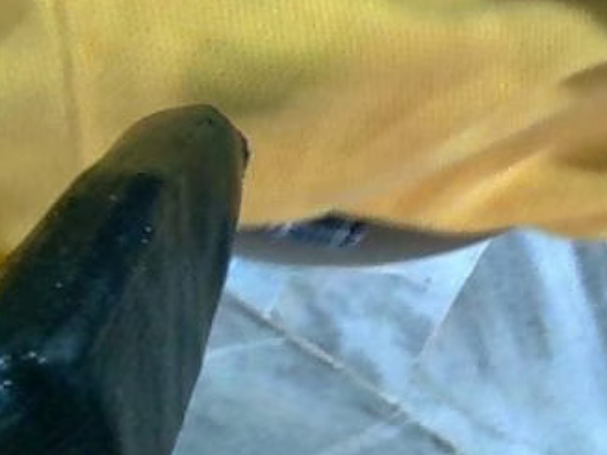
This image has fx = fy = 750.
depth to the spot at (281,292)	33.1 inches
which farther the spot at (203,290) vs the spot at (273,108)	The spot at (273,108)
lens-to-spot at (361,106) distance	5.0 inches
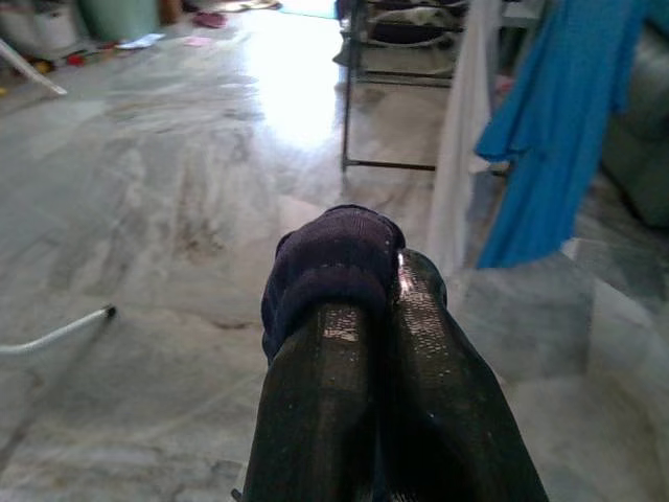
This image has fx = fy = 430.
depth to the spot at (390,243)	3.0 inches
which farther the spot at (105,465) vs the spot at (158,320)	The spot at (158,320)
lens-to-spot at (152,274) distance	43.5 inches
